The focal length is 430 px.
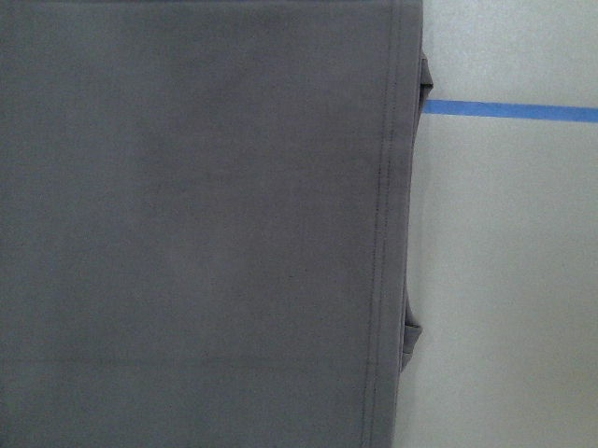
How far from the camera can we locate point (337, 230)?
0.985 feet

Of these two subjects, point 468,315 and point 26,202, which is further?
point 26,202

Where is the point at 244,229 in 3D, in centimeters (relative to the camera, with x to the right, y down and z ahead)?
(-4.0, 0.5, 31.0)

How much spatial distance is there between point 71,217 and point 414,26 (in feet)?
0.941

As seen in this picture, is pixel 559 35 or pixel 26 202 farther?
pixel 26 202

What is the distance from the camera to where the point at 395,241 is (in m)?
0.295

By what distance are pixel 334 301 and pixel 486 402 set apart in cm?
12.0

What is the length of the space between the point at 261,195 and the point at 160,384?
0.154 meters

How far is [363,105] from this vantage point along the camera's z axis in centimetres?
30.3

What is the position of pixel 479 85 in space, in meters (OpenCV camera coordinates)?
(0.124, -0.095, 0.299)

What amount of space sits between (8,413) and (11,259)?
11.5 cm

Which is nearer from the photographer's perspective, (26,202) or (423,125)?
(423,125)

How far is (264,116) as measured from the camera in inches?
12.29

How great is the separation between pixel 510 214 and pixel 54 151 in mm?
336

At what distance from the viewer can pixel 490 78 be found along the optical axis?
11.75 inches

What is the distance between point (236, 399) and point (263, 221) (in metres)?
0.126

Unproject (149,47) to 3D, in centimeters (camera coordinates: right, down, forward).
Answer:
(-11.4, -13.3, 32.7)

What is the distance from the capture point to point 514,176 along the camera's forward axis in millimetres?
293

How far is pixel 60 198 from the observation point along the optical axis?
0.328 metres

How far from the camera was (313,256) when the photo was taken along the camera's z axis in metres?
0.302

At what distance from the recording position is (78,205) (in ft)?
1.071
